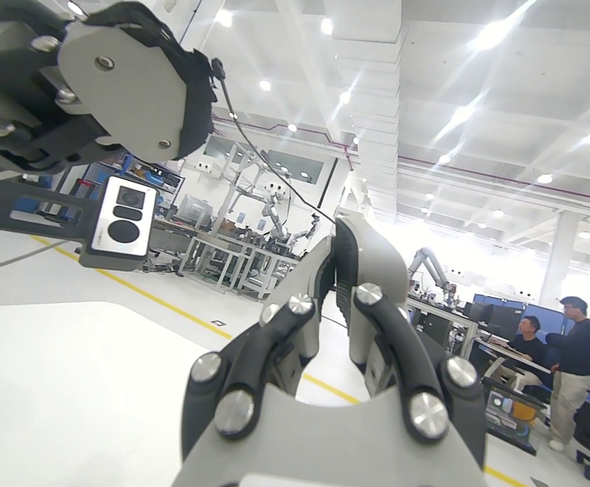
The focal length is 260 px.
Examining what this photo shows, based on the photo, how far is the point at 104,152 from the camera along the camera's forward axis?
5.49 inches

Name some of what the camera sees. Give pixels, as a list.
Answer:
- tie (266,161)

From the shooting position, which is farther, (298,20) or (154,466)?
(298,20)

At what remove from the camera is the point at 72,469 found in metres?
0.334

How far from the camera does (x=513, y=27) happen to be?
7.788ft

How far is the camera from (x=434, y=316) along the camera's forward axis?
3188 mm

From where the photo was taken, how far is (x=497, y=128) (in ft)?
11.378

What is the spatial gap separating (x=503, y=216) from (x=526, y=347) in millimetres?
4245

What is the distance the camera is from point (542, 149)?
3428 millimetres

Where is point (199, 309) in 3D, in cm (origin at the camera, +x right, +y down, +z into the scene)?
(-101.5, 72.2, 304.3)

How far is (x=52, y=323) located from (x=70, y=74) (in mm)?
690

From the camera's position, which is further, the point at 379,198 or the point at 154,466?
the point at 379,198

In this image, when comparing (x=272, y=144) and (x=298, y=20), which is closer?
(x=298, y=20)

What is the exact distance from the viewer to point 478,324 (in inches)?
111.02

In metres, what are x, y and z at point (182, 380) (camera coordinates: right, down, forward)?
(-0.214, 0.269, 0.556)

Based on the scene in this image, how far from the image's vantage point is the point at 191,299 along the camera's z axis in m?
3.281

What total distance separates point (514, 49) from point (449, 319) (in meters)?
3.388

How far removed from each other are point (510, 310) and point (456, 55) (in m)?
3.217
